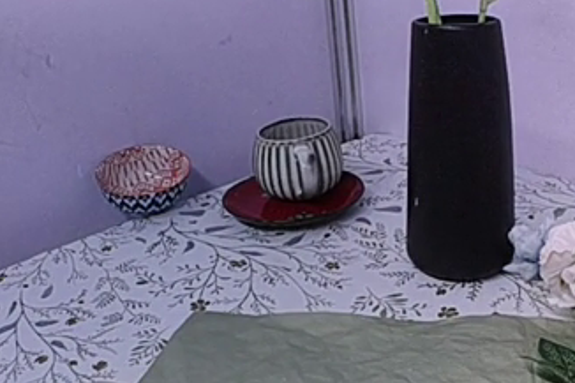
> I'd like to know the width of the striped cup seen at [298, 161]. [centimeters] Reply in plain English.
The striped cup seen at [298, 161] is approximately 9.4 cm in width.
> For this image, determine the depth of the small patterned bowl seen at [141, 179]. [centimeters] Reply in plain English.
In camera coordinates, the small patterned bowl seen at [141, 179] has a depth of 71.1 cm.
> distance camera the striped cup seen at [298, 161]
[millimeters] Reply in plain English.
The depth of the striped cup seen at [298, 161] is 626 mm.
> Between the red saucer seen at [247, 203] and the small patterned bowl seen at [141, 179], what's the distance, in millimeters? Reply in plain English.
The distance from the red saucer seen at [247, 203] to the small patterned bowl seen at [141, 179] is 139 mm.
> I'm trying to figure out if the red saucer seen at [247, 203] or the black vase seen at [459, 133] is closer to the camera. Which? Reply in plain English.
Between the red saucer seen at [247, 203] and the black vase seen at [459, 133], the one closer to the camera is the black vase.
